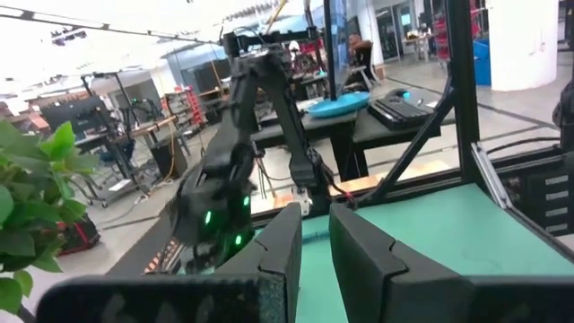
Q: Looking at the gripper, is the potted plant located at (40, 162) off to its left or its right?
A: Confirmed: left.
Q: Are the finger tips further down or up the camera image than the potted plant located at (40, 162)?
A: The finger tips are further down in the camera image.
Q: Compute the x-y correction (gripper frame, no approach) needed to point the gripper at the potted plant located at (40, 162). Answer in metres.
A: You'd move 0.25 m left and 0.04 m down.
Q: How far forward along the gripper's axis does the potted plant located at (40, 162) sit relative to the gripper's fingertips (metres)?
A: Approx. 0.16 m.
